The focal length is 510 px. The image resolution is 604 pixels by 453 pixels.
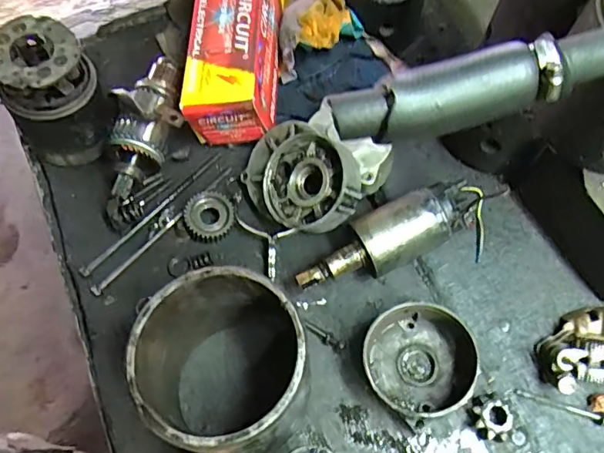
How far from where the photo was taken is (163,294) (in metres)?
0.321

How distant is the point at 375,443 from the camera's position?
0.381 m

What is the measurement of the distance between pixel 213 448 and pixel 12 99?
0.322 meters

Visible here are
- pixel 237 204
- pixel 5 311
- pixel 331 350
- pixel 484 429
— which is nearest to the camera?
pixel 484 429

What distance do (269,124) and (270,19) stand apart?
0.338 feet

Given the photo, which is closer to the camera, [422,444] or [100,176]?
[422,444]

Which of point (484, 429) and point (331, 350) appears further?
point (331, 350)

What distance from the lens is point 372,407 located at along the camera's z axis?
39.0 centimetres

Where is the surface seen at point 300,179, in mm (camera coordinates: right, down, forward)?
(-1, -40, 433)

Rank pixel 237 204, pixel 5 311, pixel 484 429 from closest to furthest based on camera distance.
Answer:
pixel 484 429 → pixel 237 204 → pixel 5 311

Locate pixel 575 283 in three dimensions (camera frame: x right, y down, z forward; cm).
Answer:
(23.0, 4.8, 42.6)

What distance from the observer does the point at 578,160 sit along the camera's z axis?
0.291 m

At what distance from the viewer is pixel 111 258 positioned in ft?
1.458

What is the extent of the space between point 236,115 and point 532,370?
1.043ft

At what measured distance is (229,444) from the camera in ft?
0.925

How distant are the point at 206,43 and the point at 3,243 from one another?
45.23 inches

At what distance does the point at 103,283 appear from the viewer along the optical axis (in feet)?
1.413

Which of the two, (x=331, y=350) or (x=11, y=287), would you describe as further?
(x=11, y=287)

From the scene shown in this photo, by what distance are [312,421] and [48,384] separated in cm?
102.0

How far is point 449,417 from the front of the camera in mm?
382

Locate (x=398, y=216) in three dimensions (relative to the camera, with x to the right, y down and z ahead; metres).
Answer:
(0.077, -0.008, 0.405)

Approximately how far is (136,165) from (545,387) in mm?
387

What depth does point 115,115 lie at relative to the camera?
1.522ft
